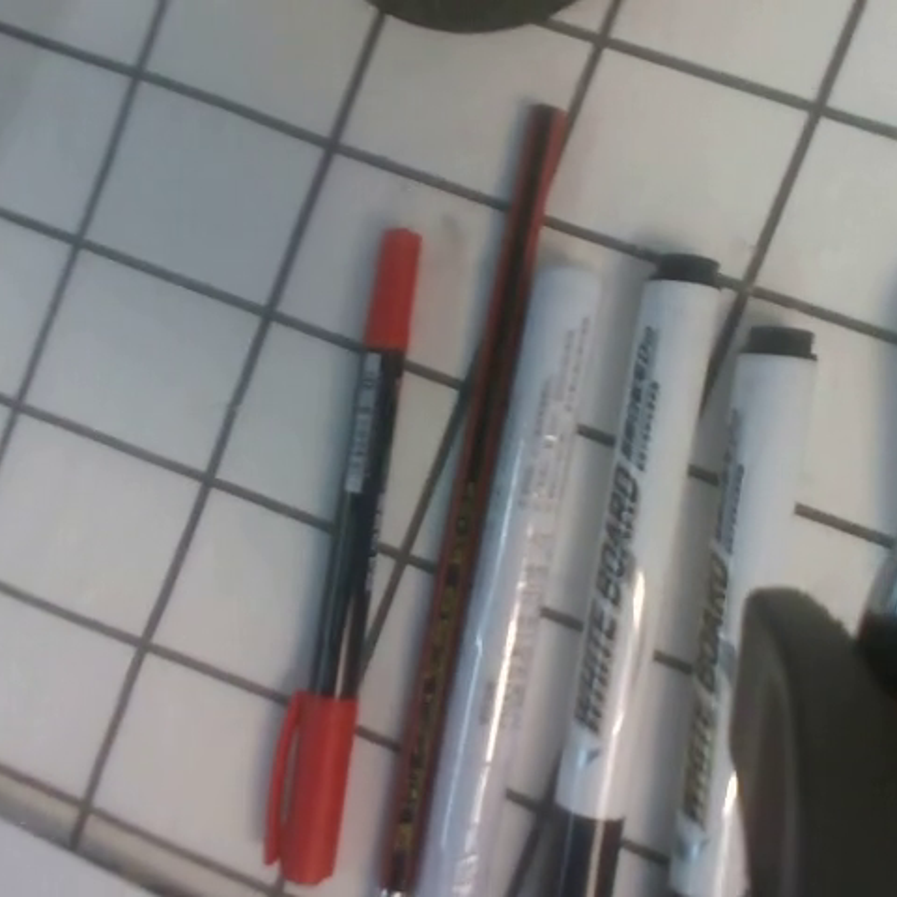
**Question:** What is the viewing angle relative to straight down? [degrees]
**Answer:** 8

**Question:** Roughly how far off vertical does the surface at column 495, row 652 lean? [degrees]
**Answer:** 86

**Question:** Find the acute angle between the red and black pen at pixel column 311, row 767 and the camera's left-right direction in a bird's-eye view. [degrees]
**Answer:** 81

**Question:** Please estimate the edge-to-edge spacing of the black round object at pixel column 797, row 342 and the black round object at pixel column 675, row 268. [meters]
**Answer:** 0.012

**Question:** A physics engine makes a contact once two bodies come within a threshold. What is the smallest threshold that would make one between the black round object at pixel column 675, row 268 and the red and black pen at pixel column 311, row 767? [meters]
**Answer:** 0.048

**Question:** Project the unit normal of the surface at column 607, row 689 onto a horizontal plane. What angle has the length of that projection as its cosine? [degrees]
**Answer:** 72

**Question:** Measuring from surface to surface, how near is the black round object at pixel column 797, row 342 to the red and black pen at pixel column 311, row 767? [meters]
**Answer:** 0.068

